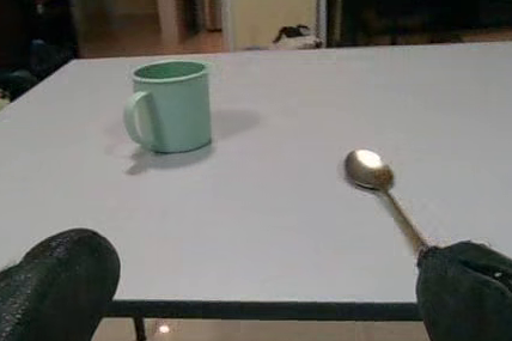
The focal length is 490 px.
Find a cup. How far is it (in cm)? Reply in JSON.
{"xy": [166, 116], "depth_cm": 48.0}
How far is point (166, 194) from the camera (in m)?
0.438
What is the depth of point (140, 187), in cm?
45.2
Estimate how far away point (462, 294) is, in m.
0.084
